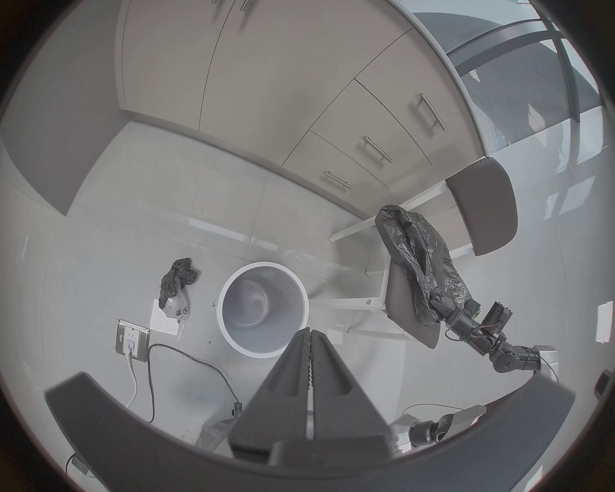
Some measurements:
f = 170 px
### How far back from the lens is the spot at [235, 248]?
60.1 centimeters.

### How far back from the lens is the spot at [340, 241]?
92.2 centimeters.

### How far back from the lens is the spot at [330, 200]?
96.0 centimeters.

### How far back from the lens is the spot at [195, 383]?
38.4 centimeters.

